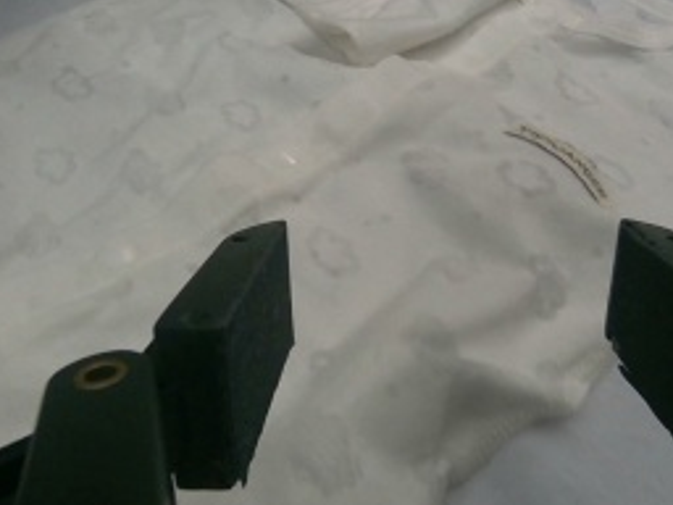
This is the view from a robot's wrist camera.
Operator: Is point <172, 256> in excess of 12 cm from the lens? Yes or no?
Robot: yes
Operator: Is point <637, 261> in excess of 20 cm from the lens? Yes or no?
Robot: no
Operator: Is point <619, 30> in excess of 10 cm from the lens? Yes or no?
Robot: yes
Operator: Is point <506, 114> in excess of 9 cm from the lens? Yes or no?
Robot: yes
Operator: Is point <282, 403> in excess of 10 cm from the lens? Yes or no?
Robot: yes
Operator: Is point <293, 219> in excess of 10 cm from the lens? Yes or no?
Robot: yes
